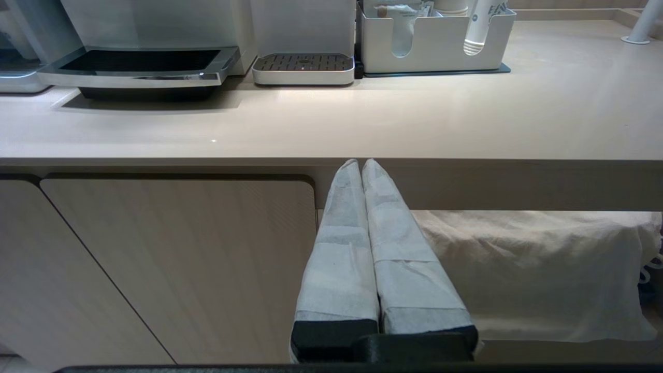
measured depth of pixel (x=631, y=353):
0.836 m
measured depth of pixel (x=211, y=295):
0.670 m
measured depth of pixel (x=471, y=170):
0.455 m
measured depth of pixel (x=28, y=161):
0.467 m
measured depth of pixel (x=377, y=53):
0.628 m
